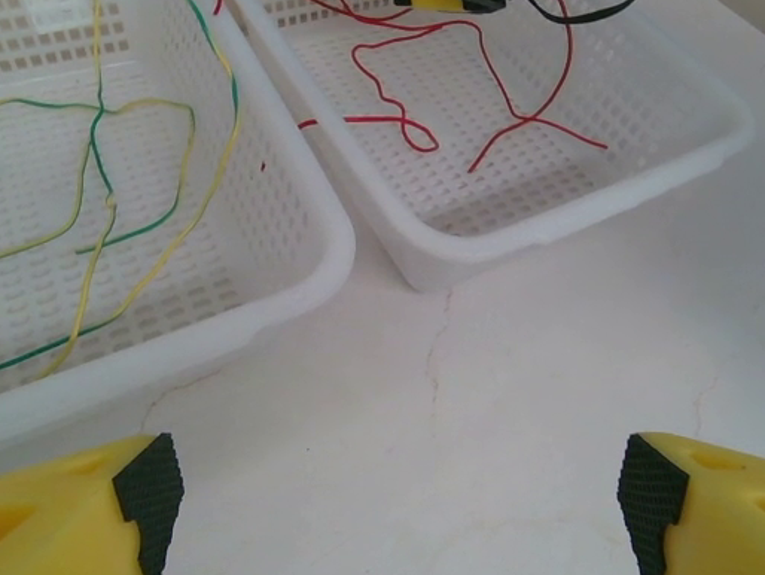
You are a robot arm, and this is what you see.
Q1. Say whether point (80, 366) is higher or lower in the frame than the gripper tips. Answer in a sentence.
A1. Point (80, 366) is higher in the frame.

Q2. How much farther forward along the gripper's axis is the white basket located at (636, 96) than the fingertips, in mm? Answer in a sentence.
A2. The axial distance from the jaws to the white basket located at (636, 96) is 361 millimeters.

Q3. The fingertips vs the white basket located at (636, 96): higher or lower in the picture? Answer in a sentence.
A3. The fingertips are lower in the picture.

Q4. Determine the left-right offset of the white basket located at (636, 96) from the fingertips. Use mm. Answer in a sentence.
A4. To line the gripper up with the white basket located at (636, 96), it needs to move 176 millimeters right.

